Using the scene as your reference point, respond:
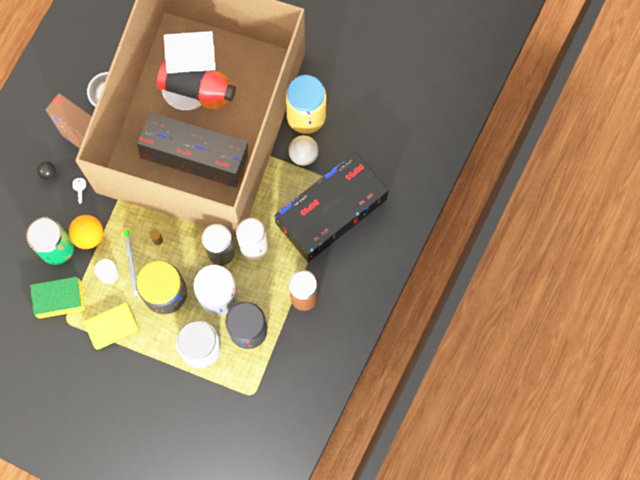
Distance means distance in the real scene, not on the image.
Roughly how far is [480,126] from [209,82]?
0.548 meters

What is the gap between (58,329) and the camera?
7.921ft

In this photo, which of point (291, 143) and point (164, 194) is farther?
point (291, 143)

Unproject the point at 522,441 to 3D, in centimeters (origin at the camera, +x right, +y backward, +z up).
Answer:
(52.0, -325.2, -51.7)

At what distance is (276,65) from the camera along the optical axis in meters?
2.530

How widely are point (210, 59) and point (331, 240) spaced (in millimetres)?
410

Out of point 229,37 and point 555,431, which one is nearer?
point 229,37

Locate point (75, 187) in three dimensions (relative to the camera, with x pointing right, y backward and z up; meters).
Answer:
(-0.477, -2.473, 0.103)

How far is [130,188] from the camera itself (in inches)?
91.99

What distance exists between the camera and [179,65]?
2350 millimetres

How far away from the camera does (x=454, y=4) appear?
2.566m

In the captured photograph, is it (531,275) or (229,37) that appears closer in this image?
(229,37)

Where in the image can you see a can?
(50,241)

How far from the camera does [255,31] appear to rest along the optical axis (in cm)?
249.9

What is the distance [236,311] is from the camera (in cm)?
231.0

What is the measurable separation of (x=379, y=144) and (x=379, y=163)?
39 mm

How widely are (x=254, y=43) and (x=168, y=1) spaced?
18.9 centimetres

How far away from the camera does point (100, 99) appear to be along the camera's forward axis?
228.4cm
